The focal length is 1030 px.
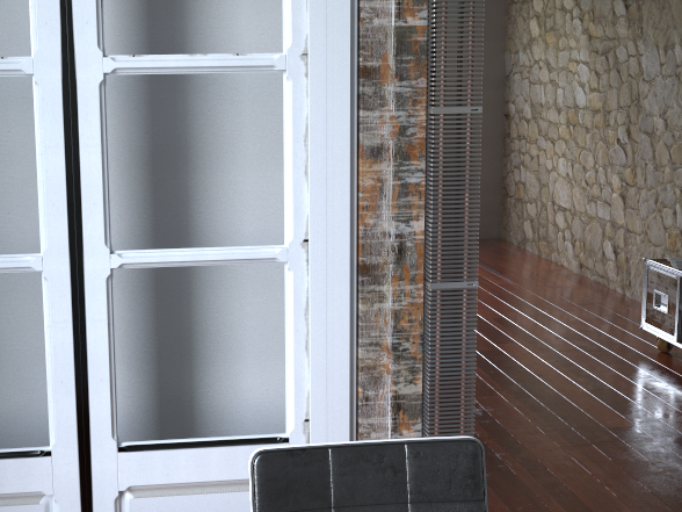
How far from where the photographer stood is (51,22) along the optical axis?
2.13 m

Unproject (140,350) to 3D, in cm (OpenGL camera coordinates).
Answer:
(-52, -25, -266)

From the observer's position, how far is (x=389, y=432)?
8.06 feet

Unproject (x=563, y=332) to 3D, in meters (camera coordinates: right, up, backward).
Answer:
(1.30, -0.45, -6.22)

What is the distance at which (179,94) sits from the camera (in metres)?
2.57

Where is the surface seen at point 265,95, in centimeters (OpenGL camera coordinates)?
(-19, 41, -261)

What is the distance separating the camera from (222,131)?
8.55 feet

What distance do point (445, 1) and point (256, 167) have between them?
669mm

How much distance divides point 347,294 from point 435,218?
26 cm

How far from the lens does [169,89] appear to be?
2.56 metres

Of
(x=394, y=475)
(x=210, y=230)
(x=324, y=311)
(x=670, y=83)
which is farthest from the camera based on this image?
(x=670, y=83)

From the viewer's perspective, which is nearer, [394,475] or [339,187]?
[394,475]

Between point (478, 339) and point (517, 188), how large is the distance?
3.24 meters

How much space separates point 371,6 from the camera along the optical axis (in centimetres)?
226

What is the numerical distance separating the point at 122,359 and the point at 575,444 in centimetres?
242

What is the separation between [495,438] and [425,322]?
7.24ft

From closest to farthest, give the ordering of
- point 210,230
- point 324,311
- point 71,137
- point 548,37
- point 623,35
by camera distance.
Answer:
point 71,137 < point 324,311 < point 210,230 < point 623,35 < point 548,37

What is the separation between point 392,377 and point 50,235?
855mm

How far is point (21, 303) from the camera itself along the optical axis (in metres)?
2.58

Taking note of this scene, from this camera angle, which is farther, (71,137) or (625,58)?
(625,58)

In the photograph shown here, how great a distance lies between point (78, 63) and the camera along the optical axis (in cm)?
216

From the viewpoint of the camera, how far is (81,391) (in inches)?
90.3

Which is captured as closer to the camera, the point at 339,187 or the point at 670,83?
the point at 339,187
